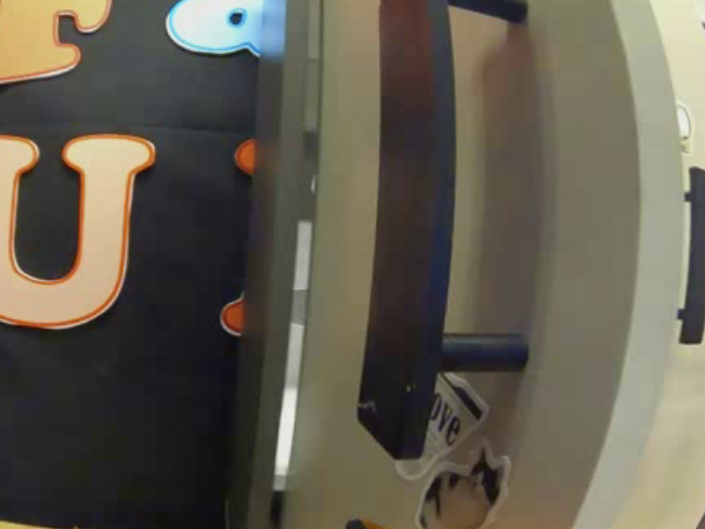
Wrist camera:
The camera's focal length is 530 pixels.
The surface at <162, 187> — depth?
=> 67.1 centimeters
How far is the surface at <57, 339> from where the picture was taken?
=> 63.9 centimeters
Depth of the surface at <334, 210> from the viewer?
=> 31.4 centimeters
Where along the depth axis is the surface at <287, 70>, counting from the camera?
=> 33.2 centimeters
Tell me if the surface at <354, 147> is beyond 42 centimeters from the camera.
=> No
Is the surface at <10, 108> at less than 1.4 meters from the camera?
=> Yes
